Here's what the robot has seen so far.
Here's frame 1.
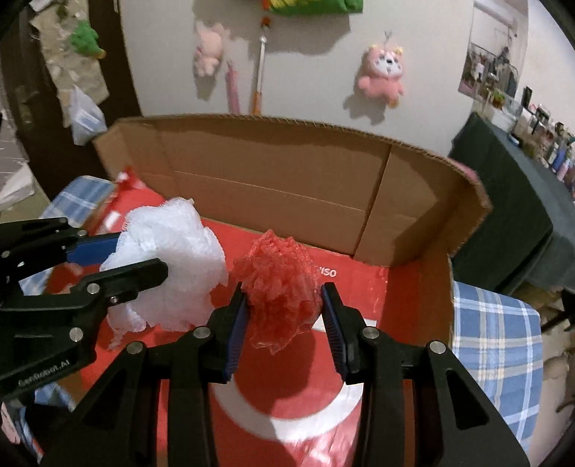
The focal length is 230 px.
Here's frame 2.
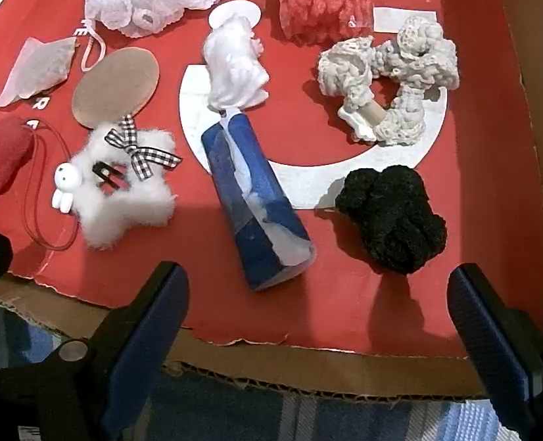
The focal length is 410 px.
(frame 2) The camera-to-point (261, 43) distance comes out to 20.7 centimetres.
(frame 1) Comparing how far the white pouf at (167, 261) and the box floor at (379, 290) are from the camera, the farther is the box floor.
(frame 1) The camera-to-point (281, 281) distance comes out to 10.5 centimetres.
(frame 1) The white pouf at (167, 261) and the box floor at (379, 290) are 18.9 centimetres apart.
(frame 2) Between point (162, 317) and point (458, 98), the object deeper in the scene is point (458, 98).
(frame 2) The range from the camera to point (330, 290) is 15.6 centimetres.
